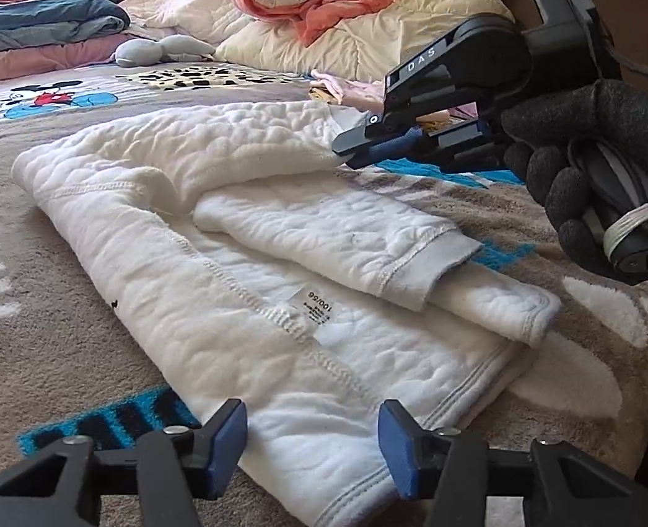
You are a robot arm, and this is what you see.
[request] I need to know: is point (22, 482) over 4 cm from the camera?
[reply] yes
